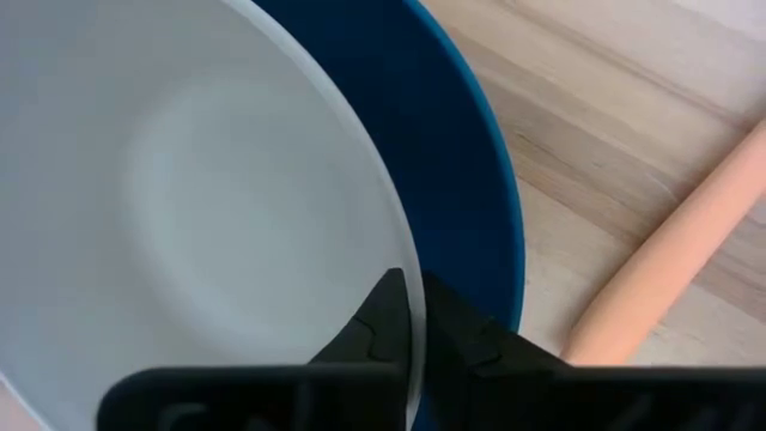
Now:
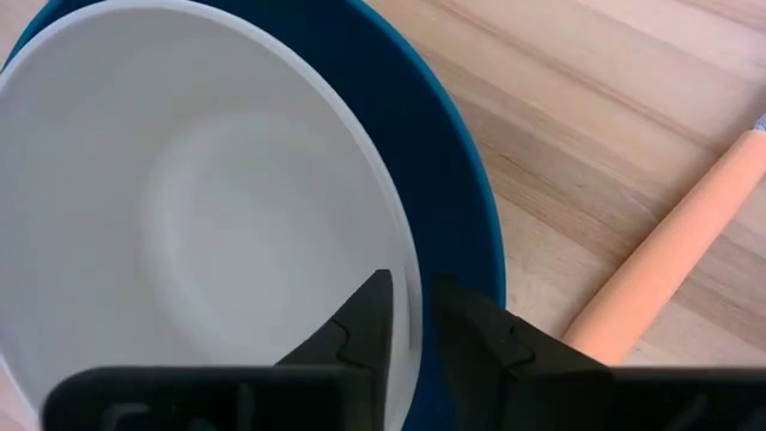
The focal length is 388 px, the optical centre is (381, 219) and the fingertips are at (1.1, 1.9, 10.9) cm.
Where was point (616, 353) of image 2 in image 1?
[629, 340]
